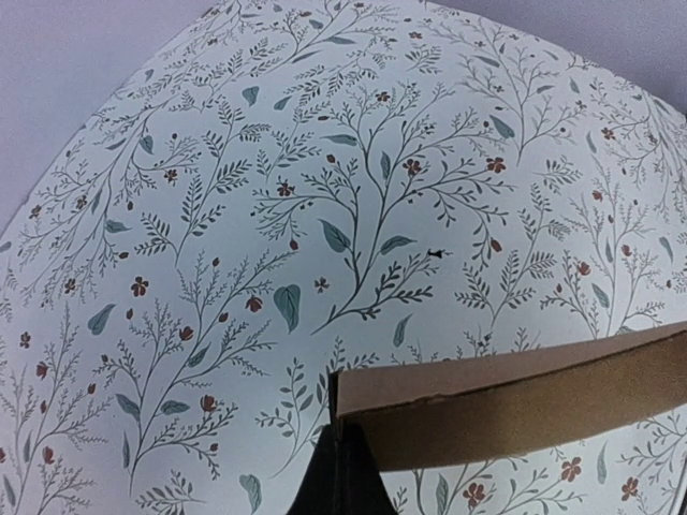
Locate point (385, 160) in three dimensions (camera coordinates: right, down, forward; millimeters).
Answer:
(38, -77, 299)

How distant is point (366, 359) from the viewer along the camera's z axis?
23.3 cm

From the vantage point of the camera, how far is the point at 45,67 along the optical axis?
0.274 metres

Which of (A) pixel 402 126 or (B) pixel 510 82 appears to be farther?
(B) pixel 510 82

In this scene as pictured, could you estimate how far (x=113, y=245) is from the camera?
280 millimetres

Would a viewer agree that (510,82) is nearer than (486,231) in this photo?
No

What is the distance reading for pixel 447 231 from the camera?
0.269 m

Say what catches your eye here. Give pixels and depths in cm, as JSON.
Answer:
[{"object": "box", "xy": [526, 402], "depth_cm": 9.1}]

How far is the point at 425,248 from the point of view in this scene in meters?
0.264

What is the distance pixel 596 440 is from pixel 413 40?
0.435m

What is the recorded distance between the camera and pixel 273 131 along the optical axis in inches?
12.62

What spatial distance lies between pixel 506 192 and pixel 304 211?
0.167m

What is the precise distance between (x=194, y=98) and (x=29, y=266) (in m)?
0.250

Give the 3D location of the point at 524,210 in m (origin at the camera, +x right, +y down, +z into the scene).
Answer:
(0.150, -0.034, 0.274)

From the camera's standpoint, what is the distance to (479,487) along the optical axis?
0.191 m

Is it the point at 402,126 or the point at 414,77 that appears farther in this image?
the point at 414,77

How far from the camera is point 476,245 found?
0.263 m

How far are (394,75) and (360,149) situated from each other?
0.363 feet
